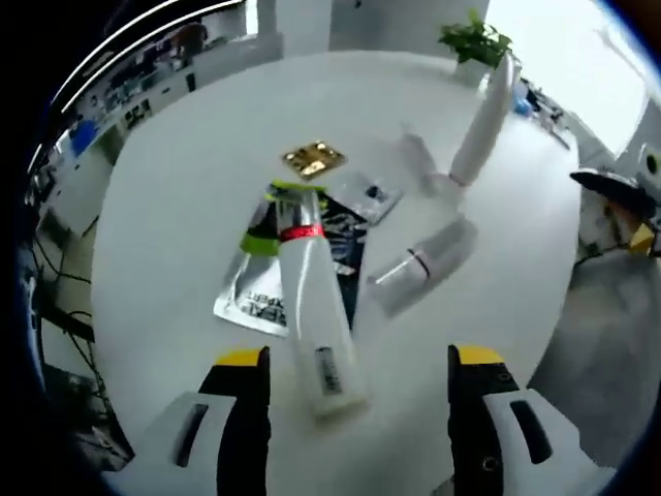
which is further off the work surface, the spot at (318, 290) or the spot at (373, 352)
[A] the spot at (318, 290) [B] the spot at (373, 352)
A
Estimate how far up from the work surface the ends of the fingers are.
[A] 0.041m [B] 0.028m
A
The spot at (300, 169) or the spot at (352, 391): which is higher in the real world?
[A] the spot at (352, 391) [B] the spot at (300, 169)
A
